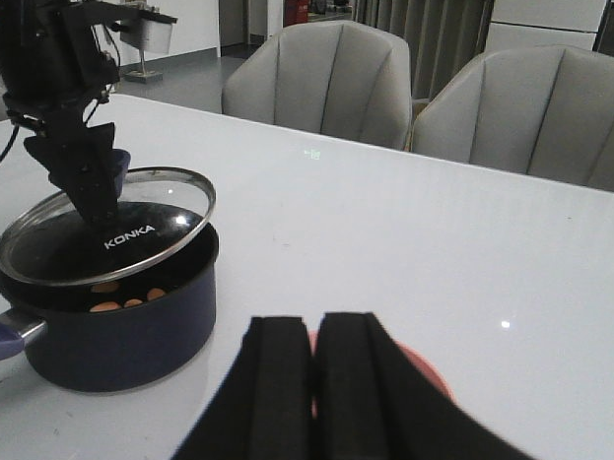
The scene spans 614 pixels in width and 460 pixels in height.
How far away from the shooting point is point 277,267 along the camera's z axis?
1.783 ft

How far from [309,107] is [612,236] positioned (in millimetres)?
787

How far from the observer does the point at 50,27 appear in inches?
12.06

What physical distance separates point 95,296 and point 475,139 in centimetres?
87.7

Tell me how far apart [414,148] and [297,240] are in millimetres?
562

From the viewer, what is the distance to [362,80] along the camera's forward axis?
3.802ft

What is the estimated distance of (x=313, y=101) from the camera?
1238 mm

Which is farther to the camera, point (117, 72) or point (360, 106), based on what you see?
point (360, 106)

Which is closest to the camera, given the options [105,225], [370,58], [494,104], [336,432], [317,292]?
[336,432]

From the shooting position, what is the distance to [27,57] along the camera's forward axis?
11.98 inches

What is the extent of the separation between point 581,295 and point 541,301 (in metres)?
0.050

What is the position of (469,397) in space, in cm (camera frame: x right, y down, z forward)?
(13.1, 13.5, 39.9)

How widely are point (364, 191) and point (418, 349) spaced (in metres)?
0.330

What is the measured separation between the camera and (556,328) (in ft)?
1.567

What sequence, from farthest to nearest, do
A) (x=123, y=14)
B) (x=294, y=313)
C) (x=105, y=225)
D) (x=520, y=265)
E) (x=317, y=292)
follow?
(x=520, y=265) → (x=317, y=292) → (x=294, y=313) → (x=105, y=225) → (x=123, y=14)

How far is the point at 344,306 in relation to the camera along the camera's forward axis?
19.30 inches

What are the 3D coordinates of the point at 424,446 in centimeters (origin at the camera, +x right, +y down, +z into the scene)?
(1.6, 2.9, 6.7)

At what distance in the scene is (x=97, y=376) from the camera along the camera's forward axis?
1.209 ft

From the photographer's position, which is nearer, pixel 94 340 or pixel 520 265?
pixel 94 340

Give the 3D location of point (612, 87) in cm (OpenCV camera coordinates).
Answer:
(59.5, -27.9, 95.3)

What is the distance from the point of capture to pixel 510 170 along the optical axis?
1.082 m

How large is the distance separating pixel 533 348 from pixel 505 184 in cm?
38.1

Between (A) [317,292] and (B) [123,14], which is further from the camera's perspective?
(A) [317,292]
